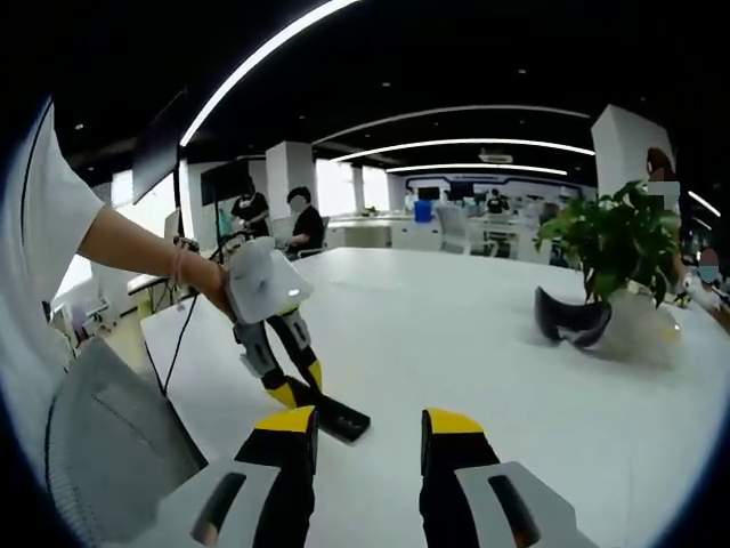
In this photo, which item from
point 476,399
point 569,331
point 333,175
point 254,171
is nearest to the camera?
point 476,399

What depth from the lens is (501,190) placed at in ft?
14.773

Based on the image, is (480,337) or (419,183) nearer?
(480,337)

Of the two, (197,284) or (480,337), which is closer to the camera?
(197,284)

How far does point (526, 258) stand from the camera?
7.130ft

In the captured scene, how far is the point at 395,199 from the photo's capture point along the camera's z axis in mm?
5344

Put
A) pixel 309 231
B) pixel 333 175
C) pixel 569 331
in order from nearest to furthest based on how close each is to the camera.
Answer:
pixel 569 331, pixel 309 231, pixel 333 175

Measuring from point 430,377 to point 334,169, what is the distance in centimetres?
517.3

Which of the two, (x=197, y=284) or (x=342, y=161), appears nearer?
(x=197, y=284)

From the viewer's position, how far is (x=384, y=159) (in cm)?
483.3

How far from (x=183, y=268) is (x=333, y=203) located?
4945 mm

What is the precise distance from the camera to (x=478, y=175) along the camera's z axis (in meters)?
4.619

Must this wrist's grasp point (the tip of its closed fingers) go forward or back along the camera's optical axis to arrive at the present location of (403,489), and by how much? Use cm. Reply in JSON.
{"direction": "forward", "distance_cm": 4.0}

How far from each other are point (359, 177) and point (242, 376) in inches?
206.24

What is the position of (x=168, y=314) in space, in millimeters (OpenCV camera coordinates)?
(-655, 72, 592)

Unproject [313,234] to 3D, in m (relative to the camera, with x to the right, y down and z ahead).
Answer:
(-0.532, -0.573, 2.294)

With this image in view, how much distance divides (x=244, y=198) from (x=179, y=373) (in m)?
2.228

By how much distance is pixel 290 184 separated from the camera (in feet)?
11.586

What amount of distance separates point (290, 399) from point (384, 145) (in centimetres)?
526.8

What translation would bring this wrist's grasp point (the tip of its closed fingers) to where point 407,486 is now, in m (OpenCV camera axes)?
(0.027, 0.127, 0.042)

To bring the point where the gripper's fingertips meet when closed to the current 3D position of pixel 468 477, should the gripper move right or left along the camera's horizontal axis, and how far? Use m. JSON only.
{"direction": "right", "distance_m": 0.019}

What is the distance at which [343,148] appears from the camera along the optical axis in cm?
447.3

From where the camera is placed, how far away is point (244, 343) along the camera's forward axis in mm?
228

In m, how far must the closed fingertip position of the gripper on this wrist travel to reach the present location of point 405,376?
0.219

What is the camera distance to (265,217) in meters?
2.382

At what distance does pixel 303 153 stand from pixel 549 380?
4.423 meters

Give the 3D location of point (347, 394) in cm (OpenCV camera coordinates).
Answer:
(-2.6, 13.7, 30.4)
